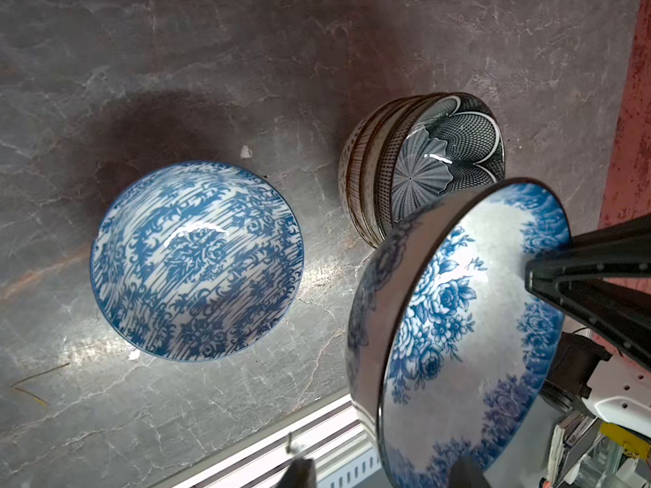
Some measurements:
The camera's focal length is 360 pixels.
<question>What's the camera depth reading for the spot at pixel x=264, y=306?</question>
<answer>I'd estimate 27.0 centimetres.</answer>
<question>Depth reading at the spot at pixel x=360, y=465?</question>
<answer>Approximately 42.3 centimetres.</answer>
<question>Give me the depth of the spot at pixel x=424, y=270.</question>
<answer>About 10.4 centimetres from the camera.</answer>
